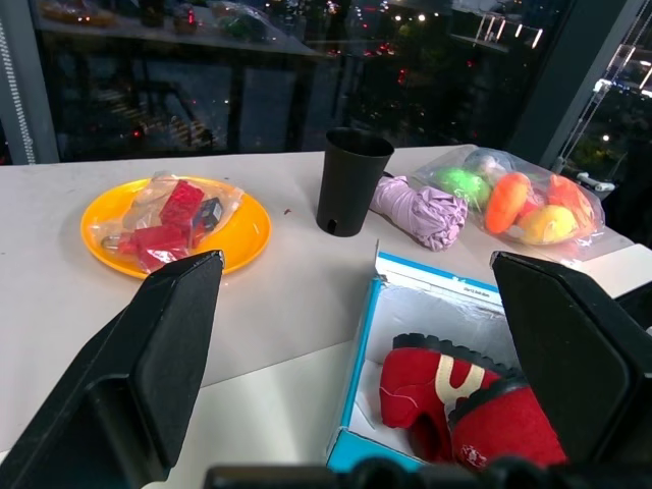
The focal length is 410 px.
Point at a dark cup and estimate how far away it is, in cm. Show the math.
Pixel: (357, 158)
Edges: (323, 171), (373, 193)
Apparent size = sqrt((373 - 323)^2 + (193 - 171)^2) = 55 px
Actual size ≈ 6.0 cm
Distance from the camera = focal length * actual size / apparent size = 410 * 6.0 / 55 = 44.7 cm
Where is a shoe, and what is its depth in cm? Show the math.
Pixel: (429, 374)
Edges: (401, 427), (464, 348)
Apparent size = sqrt((464 - 401)^2 + (427 - 348)^2) = 101 px
Actual size ≈ 6.1 cm
Distance from the camera = focal length * actual size / apparent size = 410 * 6.1 / 101 = 24.8 cm
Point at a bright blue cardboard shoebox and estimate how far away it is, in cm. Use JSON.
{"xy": [413, 297], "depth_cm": 29.2}
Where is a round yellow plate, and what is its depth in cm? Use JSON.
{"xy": [242, 238], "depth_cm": 41.0}
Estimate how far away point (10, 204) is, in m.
0.406
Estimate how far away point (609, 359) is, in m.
0.063
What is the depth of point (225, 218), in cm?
41.2
